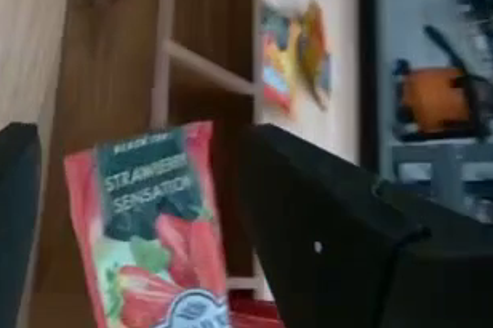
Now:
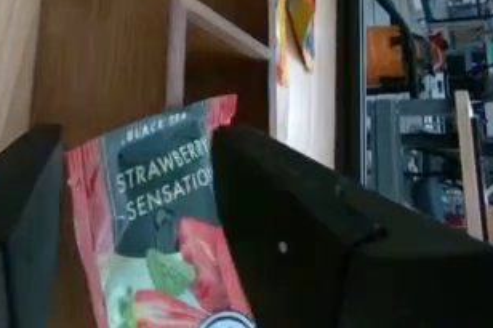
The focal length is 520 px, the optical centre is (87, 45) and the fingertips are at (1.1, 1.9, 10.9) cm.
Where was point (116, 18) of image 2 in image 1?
[116, 60]
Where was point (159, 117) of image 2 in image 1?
[142, 136]
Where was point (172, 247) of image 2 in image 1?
[151, 235]
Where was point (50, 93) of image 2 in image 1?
[66, 118]
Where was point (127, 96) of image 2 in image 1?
[123, 121]
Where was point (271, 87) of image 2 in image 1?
[257, 118]
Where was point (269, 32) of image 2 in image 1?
[254, 72]
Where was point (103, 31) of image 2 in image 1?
[106, 70]
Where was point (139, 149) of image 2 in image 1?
[124, 160]
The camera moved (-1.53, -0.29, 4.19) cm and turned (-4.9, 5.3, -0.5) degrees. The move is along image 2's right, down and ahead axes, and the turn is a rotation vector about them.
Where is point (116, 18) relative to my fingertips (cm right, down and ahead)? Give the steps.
Same point in image 1: (116, 60)
Lens distortion: small
With the camera's turn undone = (116, 60) rotated by (4.9, -5.3, 0.5) degrees = (68, 16)
Parallax in x = 68 − 116 = -48 px
Pixels from centre = 68 − 87 = -19 px
Depth = (focal length × move right − pixels from centre × move ahead) ÷ parallax = (520 × (-1.53) − (-19) × 4.19) ÷ (-48) = (-795.6 − (-79.61)) ÷ (-48) = -715.99 ÷ (-48) = 14.9 cm
Right of the camera = (x − centre x) × depth ÷ focal length = (116 − 87) × 14.9 ÷ 520 = 0.8 cm
Down from the camera = (y − centre y) × depth ÷ focal length = (18 − 45) × 14.9 ÷ 520 = -0.8 cm
Offset = (right, down, depth) − fingertips = (0.8, -0.8, 14.9) − (1.1, 1.9, 10.9) = (-0.3, -2.7, 4.0) cm
Would the fingertips close on that exact spot? no
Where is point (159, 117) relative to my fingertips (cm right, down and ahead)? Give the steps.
Same point in image 1: (142, 136)
Lens distortion: small
With the camera's turn undone = (142, 136) rotated by (4.9, -5.3, 0.5) degrees = (93, 91)
Parallax in x = 93 − 159 = -66 px
Pixels from centre = 93 − 87 = 6 px
Depth = (focal length × move right − pixels from centre × move ahead) ÷ parallax = (520 × (-1.53) − 6 × 4.19) ÷ (-66) = (-795.6 − 25.14) ÷ (-66) = -820.74 ÷ (-66) = 12.4 cm
Right of the camera = (x − centre x) × depth ÷ focal length = (159 − 87) × 12.4 ÷ 520 = 1.7 cm
Down from the camera = (y − centre y) × depth ÷ focal length = (117 − 45) × 12.4 ÷ 520 = 1.7 cm
Offset = (right, down, depth) − fingertips = (1.7, 1.7, 12.4) − (1.1, 1.9, 10.9) = (0.6, -0.2, 1.5) cm
Would the fingertips close on that exact spot? maybe
